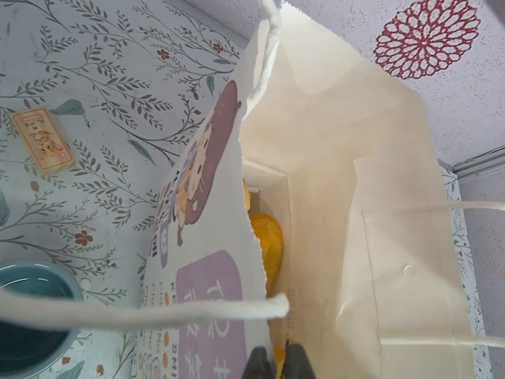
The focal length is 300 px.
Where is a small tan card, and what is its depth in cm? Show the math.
Location: (45, 143)
Opposite edges: (27, 111), (60, 169)
Span in pixels = √((60 − 27)² + (169 − 111)²) = 67 px
Physical span ≈ 6.2 cm
Depth = focal length × physical span ÷ span in pixels = 300 × 6.2 ÷ 67 = 27.8 cm
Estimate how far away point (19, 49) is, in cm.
31.3
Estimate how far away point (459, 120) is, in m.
0.718
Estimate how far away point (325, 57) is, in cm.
16.4
